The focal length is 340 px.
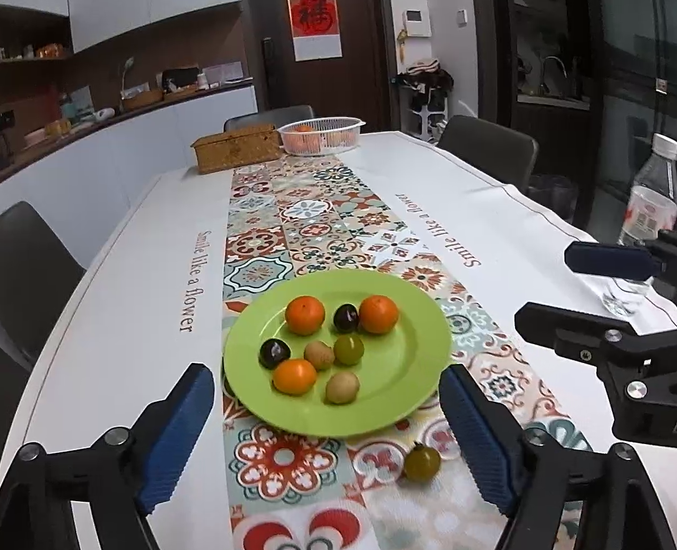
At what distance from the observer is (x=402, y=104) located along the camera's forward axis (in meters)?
2.155

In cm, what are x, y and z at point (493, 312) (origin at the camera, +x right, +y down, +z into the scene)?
(17.6, 4.2, 35.7)

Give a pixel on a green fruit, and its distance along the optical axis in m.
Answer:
(348, 348), 0.303 m

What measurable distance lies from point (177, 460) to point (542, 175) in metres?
2.596

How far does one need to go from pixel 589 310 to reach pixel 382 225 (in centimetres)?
34.2

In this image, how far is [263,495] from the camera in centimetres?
21.3

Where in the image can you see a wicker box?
(237, 153)

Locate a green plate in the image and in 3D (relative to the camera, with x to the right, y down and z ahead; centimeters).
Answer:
(403, 383), at (5.5, 9.2, 27.7)

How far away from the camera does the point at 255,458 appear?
0.790ft

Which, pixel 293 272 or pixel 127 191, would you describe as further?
pixel 127 191

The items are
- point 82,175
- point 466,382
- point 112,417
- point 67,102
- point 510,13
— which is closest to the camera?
point 466,382

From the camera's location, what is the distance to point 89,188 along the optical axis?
1260 millimetres

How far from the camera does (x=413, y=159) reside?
85.3 centimetres

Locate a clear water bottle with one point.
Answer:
(650, 200)

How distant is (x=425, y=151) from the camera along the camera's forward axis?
0.913 m

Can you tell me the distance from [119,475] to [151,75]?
2.306 m

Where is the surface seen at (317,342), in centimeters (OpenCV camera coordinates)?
(-1.9, 6.2, 30.7)

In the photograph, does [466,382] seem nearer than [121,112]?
Yes

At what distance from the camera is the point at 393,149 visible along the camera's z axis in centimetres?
94.8

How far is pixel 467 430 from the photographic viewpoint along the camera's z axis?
0.090 meters

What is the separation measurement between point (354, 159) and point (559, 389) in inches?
30.63
